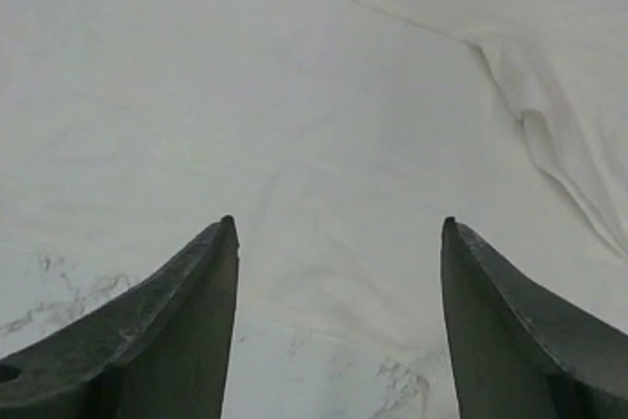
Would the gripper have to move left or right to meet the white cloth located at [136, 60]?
That's left.
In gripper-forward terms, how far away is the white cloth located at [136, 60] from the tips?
Approximately 24.1cm.
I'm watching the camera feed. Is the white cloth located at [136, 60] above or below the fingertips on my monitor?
The white cloth located at [136, 60] appears above the fingertips in the photo.
